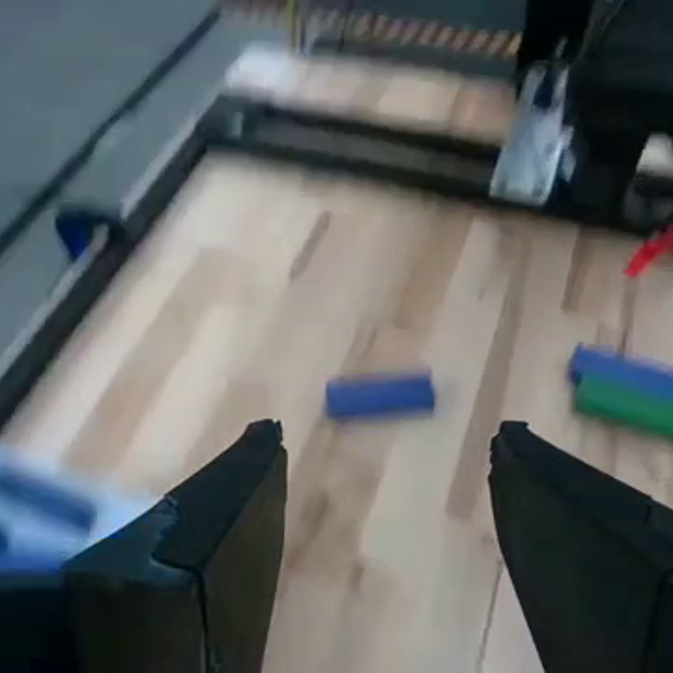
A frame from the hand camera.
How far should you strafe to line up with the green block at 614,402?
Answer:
right: 17.7 centimeters
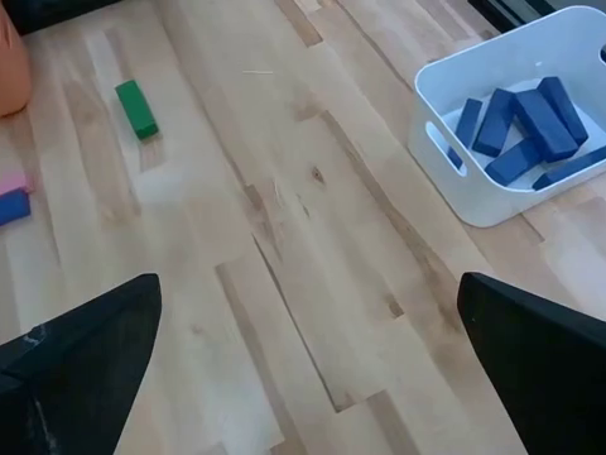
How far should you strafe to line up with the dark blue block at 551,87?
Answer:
right: 25.2 centimeters
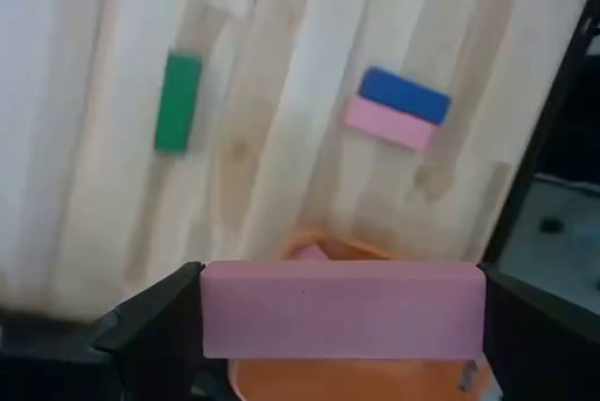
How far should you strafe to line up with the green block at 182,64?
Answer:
left: 10.4 centimeters
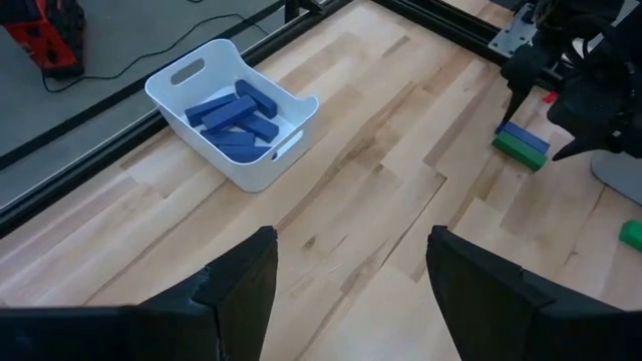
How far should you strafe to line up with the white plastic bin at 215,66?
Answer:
left: 17.1 centimeters
